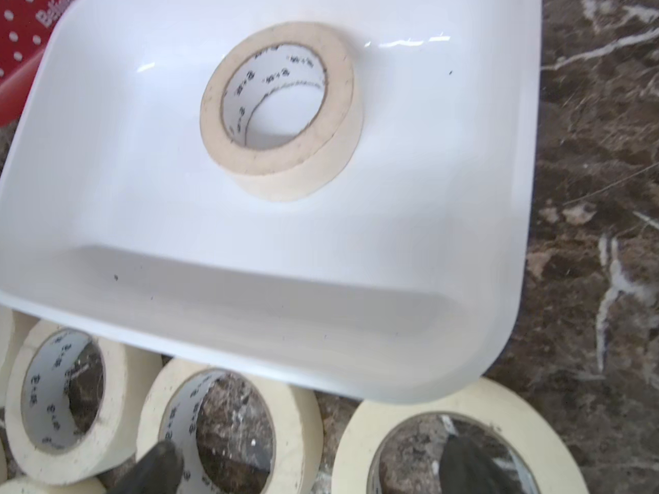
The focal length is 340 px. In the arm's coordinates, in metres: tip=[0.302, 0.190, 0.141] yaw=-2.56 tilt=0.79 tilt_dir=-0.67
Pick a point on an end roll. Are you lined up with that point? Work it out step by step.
End roll: pixel (360, 466)
Going straight down, the gripper lands at: (368, 412)
Gap right in the picture ≈ -0.006 m
Gap up in the picture ≈ -0.024 m
Picture right, in the arm's axes = (cos(yaw), sin(yaw)) = (cos(-2.56), sin(-2.56)) = (-0.836, -0.549)
Picture up, in the arm's axes = (-sin(yaw), cos(yaw)) = (0.549, -0.836)
Move = gap right × picture right + gap up × picture up = -0.006 × (-0.836, -0.549) + (-0.024) × (0.549, -0.836) = (-0.008, 0.023) m
Goal = tip + move = (0.302, 0.190) + (-0.008, 0.023) = (0.294, 0.213) m
Distance to move = √((-0.008)² + 0.023²) = 0.024 m
Lined up (within 0.02 m)? 0.024 ≥ 0.02, so no
